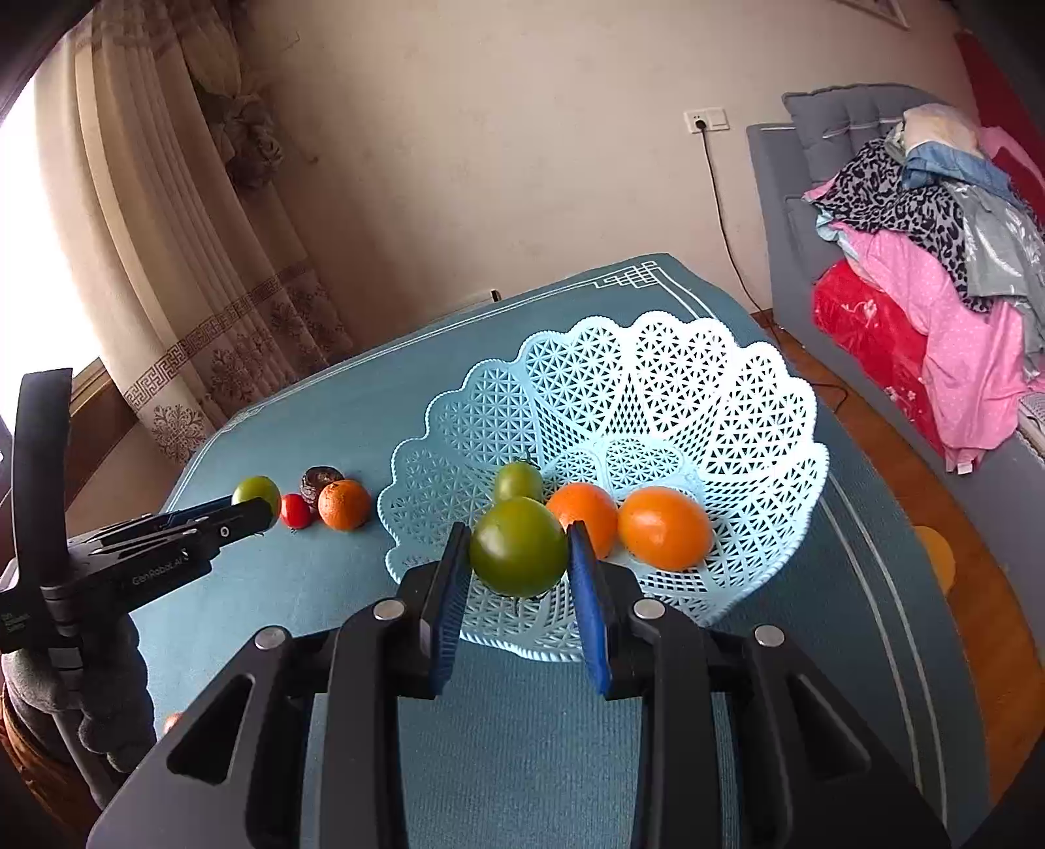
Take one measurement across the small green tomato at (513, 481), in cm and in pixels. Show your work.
Actual span: about 2.7 cm
Edge pixels: (494, 481), (543, 482)
Apparent span = sqrt((543 - 494)^2 + (482 - 481)^2) = 49 px
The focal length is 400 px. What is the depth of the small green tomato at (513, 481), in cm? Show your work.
Distance from the camera = focal length * actual span / apparent span = 400 * 2.7 / 49 = 22.0 cm
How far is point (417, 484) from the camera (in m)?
0.218
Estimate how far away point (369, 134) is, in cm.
103.7
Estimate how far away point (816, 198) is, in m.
0.916
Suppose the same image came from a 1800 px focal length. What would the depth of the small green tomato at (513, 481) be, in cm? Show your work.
Distance from the camera = focal length * actual span / apparent span = 1800 * 2.7 / 49 = 99.2 cm
